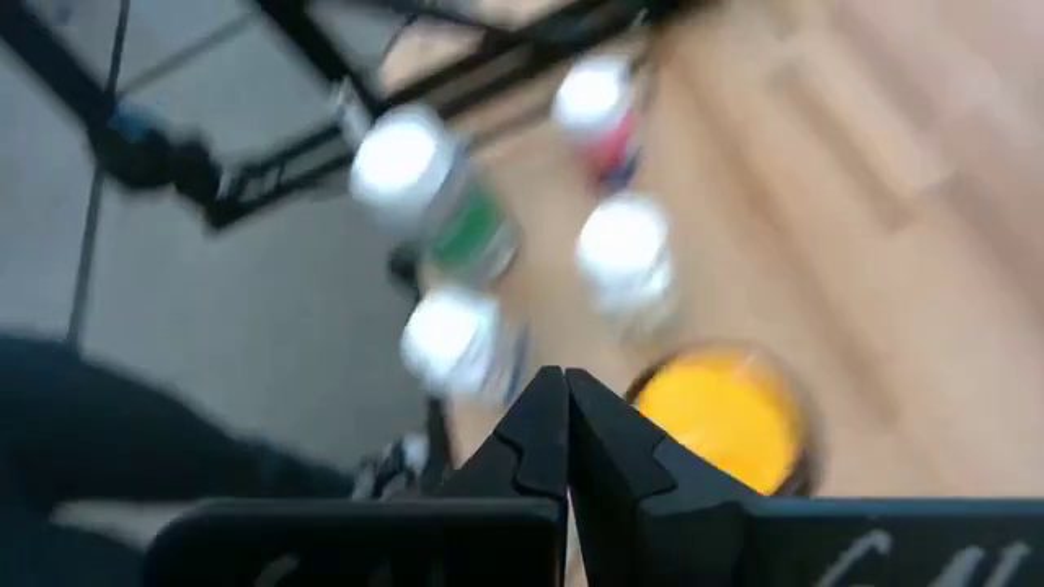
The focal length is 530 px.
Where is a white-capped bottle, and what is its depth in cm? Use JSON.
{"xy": [415, 181], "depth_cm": 26.9}
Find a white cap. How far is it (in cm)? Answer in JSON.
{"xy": [447, 343], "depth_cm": 26.0}
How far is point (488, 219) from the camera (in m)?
0.317
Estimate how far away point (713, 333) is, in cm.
44.3
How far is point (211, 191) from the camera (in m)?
0.645
